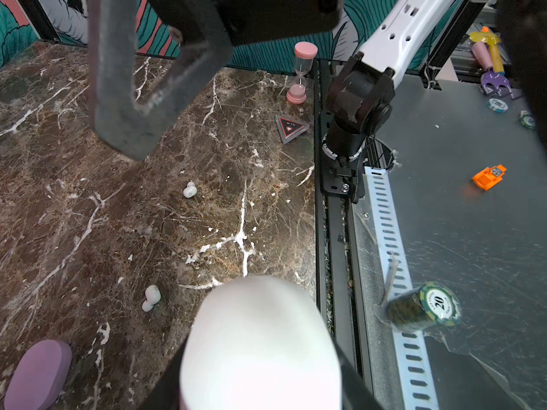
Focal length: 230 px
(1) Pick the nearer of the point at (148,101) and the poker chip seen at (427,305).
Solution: the point at (148,101)
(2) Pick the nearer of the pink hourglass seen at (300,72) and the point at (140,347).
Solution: the point at (140,347)
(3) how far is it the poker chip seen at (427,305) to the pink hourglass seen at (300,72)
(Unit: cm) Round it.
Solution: 44 cm
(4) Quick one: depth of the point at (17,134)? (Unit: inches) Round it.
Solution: 15 in
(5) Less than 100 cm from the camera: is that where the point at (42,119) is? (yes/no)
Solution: yes
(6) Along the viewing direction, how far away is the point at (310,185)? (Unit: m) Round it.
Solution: 0.40 m
